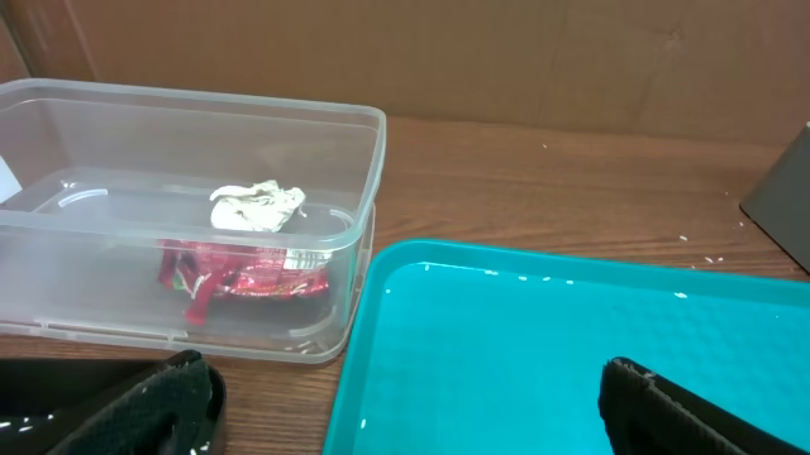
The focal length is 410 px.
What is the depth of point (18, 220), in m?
0.205
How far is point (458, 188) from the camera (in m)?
0.459
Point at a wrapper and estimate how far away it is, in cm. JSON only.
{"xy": [242, 277], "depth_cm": 23.9}
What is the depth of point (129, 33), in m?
0.556
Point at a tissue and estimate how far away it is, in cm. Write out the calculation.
Location: (260, 205)
Edge pixels: (214, 206), (300, 206)
Span in pixels = 300 - 214 = 86 px
Physical span ≈ 7.2 cm
Distance from the camera = focal length * physical span / span in pixels = 410 * 7.2 / 86 = 34.3 cm
